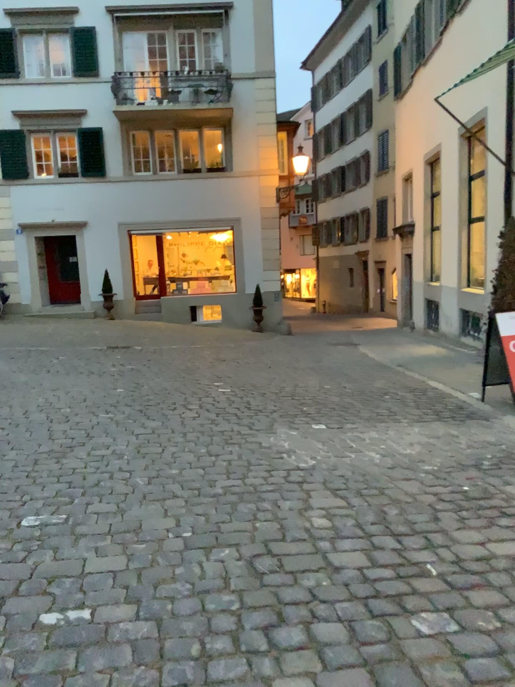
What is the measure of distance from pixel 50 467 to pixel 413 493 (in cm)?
236

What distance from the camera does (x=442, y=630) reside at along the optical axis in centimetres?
207

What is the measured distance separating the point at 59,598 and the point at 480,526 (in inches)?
82.7

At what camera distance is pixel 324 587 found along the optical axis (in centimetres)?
235

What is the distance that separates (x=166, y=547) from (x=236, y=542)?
0.33 metres

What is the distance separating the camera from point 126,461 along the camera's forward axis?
3.94m

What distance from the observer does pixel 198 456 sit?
4094mm

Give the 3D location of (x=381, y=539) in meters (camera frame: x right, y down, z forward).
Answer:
(0.62, 1.01, 2.81)

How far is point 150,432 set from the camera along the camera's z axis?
4684mm

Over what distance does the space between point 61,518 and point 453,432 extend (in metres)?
3.27

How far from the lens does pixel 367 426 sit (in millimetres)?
4973

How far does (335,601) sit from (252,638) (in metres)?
0.41

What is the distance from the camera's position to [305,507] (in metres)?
3.19

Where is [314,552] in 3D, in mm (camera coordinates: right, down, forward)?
(268, 1012, 2646)

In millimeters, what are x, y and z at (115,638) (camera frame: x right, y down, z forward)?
(-500, 1074, 2012)

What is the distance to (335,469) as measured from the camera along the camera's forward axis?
12.6ft

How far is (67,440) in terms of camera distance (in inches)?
173
